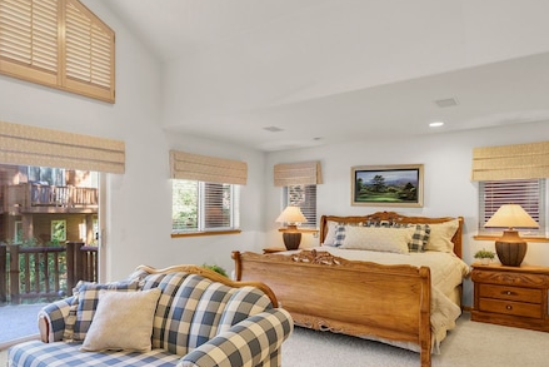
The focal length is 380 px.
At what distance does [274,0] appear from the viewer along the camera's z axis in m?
3.59

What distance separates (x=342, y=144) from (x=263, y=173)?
1.47 meters

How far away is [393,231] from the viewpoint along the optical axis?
16.1 feet

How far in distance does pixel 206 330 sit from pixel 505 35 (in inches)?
109

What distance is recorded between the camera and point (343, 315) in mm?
3448

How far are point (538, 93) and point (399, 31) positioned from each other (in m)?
1.43

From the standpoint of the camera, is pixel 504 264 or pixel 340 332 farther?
pixel 504 264

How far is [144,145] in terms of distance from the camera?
180 inches

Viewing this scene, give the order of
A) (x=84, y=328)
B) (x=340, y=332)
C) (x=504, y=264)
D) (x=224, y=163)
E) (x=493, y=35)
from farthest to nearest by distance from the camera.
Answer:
(x=224, y=163), (x=504, y=264), (x=340, y=332), (x=493, y=35), (x=84, y=328)

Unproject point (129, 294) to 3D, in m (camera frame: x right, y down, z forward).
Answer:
(-0.90, 0.69, 2.29)

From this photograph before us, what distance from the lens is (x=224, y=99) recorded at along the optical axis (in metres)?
4.21

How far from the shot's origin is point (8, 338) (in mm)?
3408

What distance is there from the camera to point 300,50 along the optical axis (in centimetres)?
368

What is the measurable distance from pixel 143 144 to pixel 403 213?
3.58 metres

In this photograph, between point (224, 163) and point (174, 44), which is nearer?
point (174, 44)

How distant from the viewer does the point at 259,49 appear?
3.94 meters

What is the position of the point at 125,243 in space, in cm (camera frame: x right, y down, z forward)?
(-171, 69, 426)

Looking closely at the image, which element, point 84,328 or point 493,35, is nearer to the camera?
point 84,328

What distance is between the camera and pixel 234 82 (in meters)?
4.15

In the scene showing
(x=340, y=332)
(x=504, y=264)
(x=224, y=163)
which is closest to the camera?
(x=340, y=332)

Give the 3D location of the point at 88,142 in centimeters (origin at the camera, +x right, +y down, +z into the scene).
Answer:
(-193, -42, 390)

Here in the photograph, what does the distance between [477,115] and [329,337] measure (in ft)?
9.25

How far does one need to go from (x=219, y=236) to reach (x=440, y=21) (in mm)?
3938
